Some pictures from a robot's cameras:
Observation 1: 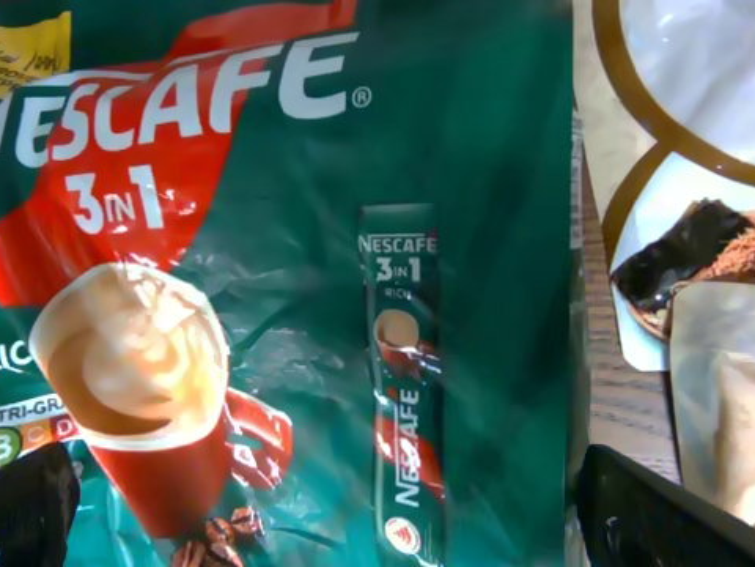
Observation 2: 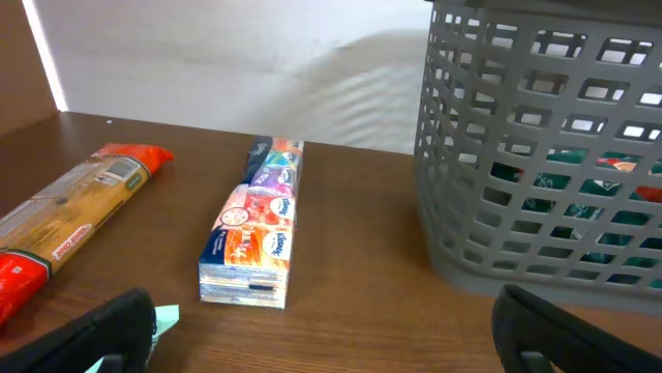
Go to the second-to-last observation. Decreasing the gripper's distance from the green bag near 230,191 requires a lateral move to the left.
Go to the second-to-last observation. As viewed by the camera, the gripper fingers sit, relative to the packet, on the left.
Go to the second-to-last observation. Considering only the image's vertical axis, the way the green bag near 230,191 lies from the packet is up.
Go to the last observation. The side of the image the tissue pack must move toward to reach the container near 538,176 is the right.
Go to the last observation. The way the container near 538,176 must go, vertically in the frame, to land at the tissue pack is down.
